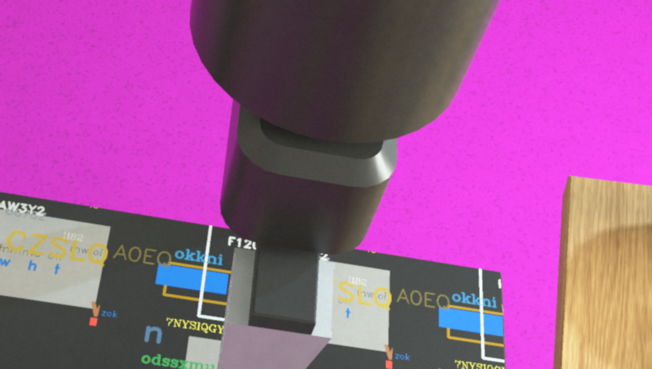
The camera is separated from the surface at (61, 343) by thirty-three centimetres.
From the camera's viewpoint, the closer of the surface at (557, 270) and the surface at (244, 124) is the surface at (244, 124).
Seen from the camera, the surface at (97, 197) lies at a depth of one hundred sixty-eight centimetres.
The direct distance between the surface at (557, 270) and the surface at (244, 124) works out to one hundred forty centimetres.
